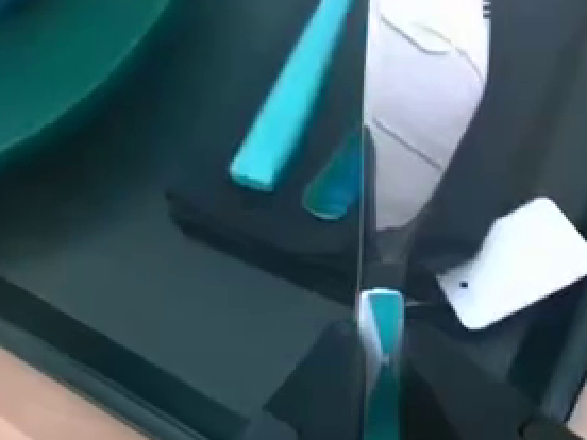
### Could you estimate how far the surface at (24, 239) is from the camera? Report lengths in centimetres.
roughly 28.3 cm

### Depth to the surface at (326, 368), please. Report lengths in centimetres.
roughly 8.7 cm

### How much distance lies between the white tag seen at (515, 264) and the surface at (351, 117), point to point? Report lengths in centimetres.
roughly 9.2 cm

